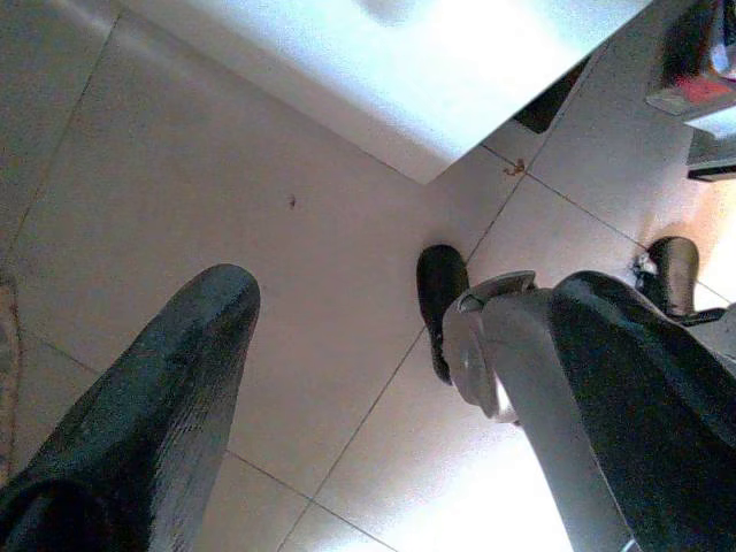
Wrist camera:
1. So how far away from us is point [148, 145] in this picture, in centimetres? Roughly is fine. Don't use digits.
sixty-three centimetres
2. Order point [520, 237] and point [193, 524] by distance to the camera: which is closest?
point [193, 524]
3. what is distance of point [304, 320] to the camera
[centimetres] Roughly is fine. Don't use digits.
sixty-three centimetres
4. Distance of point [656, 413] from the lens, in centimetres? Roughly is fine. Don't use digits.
seven centimetres
